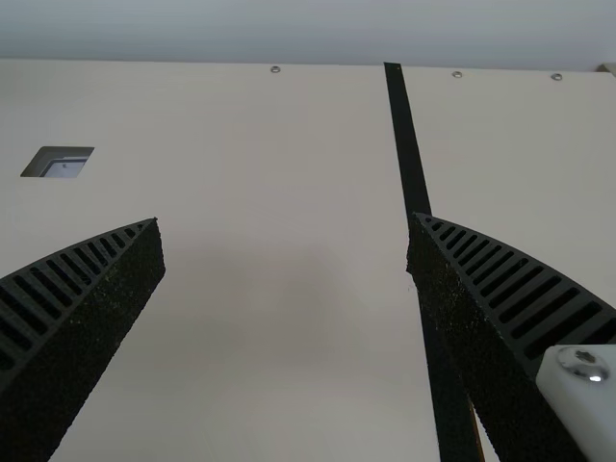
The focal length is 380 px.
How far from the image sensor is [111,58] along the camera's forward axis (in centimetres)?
56.9

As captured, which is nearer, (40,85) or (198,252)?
(198,252)

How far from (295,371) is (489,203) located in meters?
0.239

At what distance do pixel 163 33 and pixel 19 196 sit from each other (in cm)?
32.1

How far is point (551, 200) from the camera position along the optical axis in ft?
1.188

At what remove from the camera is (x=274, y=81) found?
0.490 meters

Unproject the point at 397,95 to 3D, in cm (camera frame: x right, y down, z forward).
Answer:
(11.2, -16.9, 47.2)

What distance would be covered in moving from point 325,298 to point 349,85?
30.8cm

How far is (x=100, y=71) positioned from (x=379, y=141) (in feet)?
1.268

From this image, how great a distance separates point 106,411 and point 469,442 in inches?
9.24

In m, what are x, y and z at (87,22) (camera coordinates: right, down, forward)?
(-0.320, -0.300, 0.539)

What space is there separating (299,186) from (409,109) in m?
0.182

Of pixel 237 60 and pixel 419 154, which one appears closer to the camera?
pixel 419 154

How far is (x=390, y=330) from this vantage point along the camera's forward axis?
0.282m

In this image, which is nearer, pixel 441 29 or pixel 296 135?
pixel 296 135

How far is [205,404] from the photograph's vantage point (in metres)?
0.249

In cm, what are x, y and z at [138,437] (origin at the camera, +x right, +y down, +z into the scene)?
(-10.8, 13.1, 23.8)

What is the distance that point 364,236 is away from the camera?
0.337 metres

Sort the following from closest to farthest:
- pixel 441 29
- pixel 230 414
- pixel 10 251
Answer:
pixel 230 414
pixel 10 251
pixel 441 29

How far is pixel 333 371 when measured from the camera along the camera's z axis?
263 millimetres

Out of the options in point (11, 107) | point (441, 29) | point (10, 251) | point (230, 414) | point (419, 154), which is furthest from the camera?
point (441, 29)

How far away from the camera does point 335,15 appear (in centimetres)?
51.7

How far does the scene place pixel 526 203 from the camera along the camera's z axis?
1.177 feet
